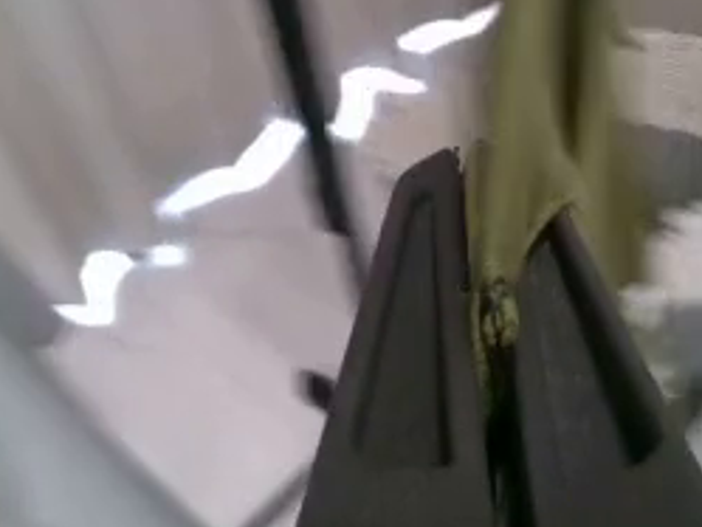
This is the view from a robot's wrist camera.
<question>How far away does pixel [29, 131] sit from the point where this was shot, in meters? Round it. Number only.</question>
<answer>1.38</answer>
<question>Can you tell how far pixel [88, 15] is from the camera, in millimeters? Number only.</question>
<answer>1361</answer>
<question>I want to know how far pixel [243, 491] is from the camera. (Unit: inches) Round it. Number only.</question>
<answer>50</answer>
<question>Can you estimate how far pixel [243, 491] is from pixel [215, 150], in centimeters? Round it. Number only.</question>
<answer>66</answer>
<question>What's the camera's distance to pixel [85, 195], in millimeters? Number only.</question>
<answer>1505</answer>
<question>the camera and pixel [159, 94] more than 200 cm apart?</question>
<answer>no</answer>
